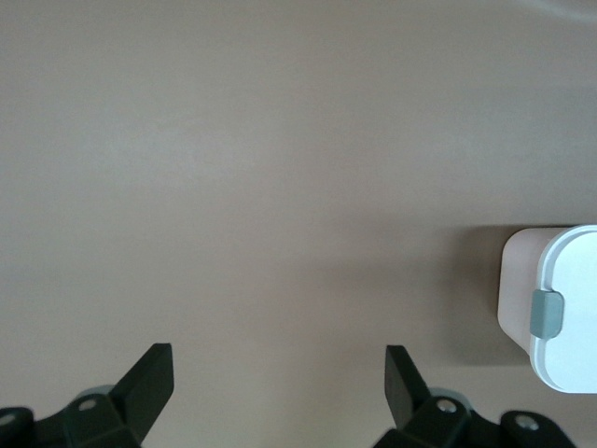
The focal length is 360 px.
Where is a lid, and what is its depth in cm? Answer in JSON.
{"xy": [564, 298], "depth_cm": 47.6}
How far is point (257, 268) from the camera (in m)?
0.605
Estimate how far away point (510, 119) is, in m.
0.587
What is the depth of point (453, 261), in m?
0.614
